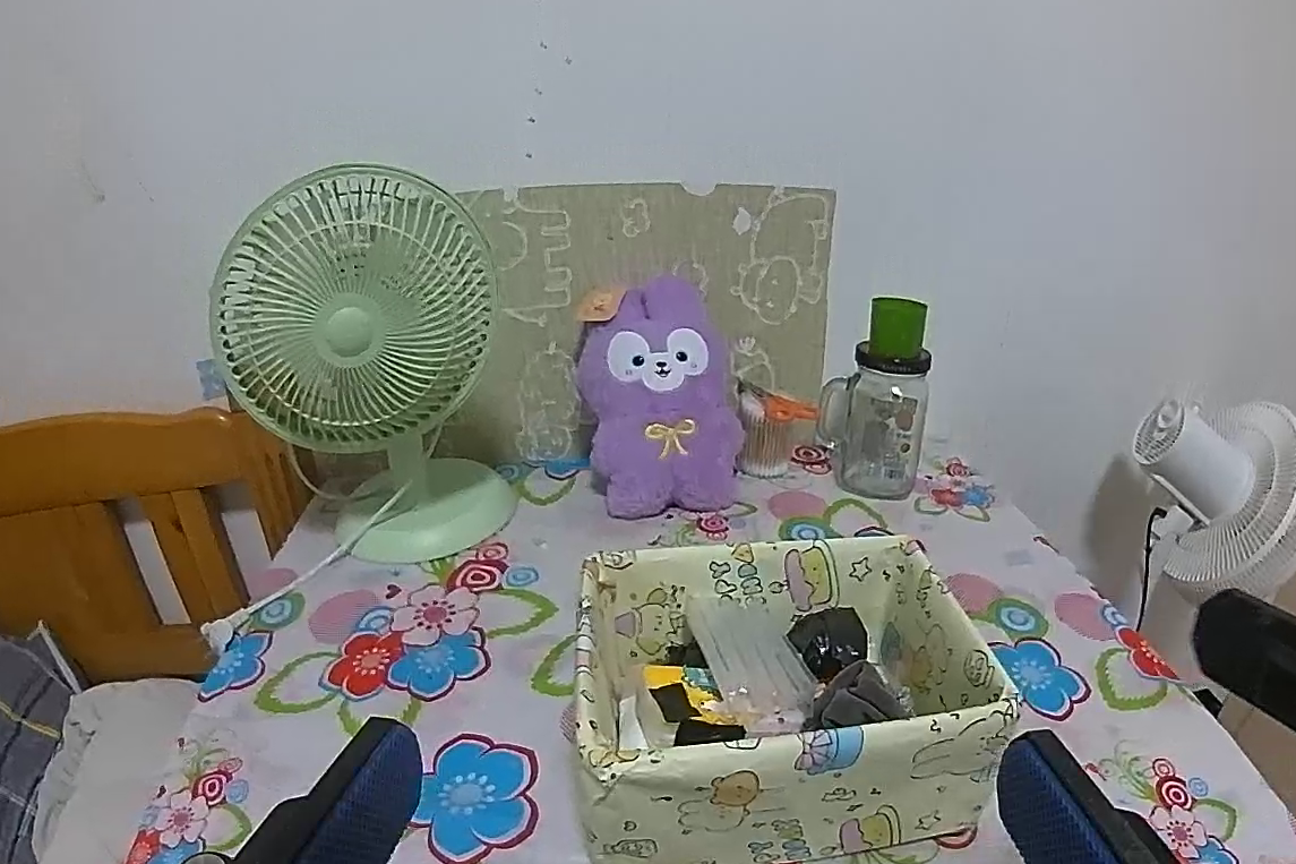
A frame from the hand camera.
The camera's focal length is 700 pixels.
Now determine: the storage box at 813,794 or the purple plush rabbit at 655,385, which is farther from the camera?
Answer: the purple plush rabbit
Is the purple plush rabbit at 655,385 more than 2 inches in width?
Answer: yes
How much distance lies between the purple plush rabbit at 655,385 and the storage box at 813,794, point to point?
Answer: 40.9 centimetres
